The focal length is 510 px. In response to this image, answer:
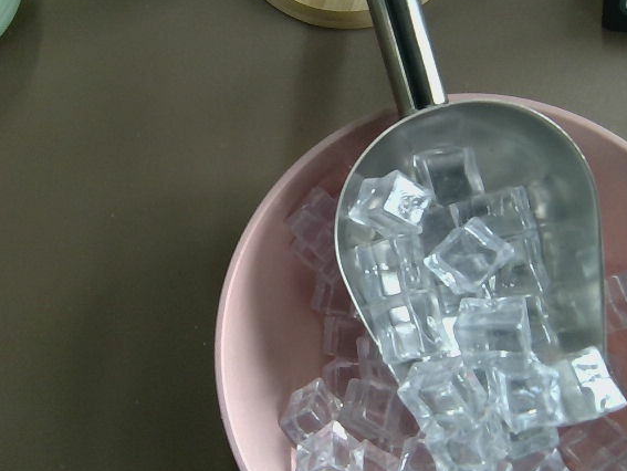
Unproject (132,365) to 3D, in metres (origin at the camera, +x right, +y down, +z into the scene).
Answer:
(-0.104, 0.075, 0.293)

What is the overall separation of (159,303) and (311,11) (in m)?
0.197

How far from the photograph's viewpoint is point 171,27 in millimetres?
319

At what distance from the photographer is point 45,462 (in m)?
0.287

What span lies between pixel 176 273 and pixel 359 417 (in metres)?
0.135

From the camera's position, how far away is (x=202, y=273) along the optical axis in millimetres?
299

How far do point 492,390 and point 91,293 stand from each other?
0.739 feet

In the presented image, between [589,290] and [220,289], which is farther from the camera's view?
[220,289]

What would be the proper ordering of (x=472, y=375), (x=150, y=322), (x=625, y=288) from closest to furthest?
(x=472, y=375), (x=625, y=288), (x=150, y=322)

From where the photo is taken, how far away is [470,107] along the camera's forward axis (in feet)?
0.608

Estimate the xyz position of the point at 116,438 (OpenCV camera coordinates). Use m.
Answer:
(-0.111, 0.114, 0.288)

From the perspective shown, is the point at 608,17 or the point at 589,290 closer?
the point at 589,290

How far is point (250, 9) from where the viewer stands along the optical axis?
319 millimetres

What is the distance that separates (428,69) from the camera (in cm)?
18.5

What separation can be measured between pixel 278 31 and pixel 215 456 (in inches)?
10.02

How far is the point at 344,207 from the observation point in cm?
19.4

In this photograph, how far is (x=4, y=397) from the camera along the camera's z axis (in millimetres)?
292

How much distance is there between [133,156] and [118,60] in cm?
6.4

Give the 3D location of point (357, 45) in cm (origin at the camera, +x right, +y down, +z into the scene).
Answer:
(2.7, -11.7, 31.5)

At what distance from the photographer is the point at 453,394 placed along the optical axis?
0.197m

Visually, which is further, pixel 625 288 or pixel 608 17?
pixel 608 17

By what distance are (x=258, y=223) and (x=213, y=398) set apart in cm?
13.7

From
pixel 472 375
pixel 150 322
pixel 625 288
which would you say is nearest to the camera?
pixel 472 375
